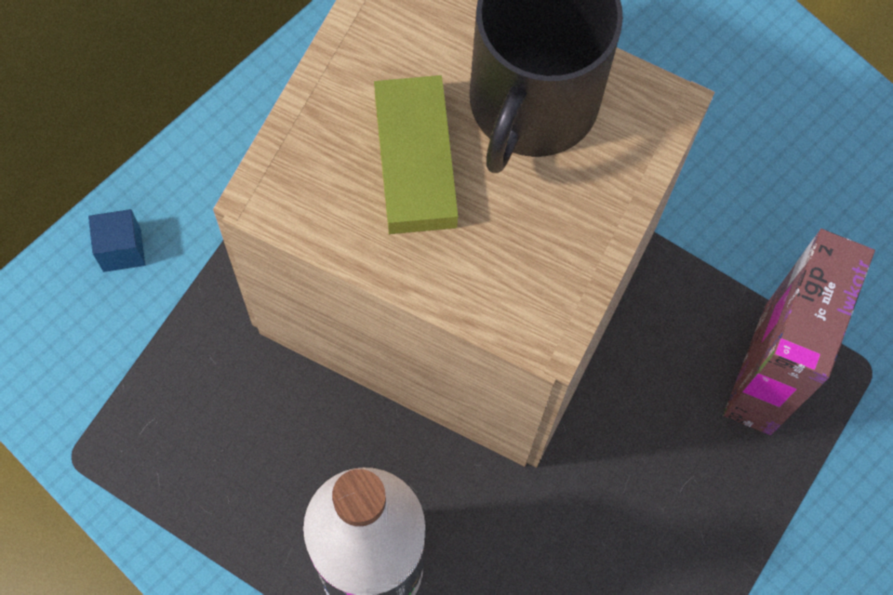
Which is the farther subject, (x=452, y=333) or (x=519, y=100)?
(x=452, y=333)

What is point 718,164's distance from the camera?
128.8cm

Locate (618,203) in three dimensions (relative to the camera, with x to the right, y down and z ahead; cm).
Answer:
(10.7, -5.9, 100.1)

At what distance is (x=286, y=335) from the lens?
1198 millimetres

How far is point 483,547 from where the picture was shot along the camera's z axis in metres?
1.19

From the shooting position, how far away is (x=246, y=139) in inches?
50.60

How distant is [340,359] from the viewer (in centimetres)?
118.3

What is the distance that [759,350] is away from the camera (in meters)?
1.15

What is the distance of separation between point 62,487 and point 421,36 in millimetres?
444

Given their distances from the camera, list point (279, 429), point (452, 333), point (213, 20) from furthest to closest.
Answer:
point (213, 20) → point (279, 429) → point (452, 333)

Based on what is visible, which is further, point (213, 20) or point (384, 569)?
point (213, 20)

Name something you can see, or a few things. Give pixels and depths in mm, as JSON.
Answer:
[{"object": "box", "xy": [799, 332], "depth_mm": 1059}, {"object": "bottle", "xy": [366, 535], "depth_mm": 940}]

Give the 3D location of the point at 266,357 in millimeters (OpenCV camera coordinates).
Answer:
(-138, 46, 1232)

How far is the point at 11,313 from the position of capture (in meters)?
1.24

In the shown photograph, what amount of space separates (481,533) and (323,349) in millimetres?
181

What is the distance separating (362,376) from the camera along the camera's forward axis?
3.943 ft

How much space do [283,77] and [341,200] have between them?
1.093 feet

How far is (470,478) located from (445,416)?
5.5 centimetres
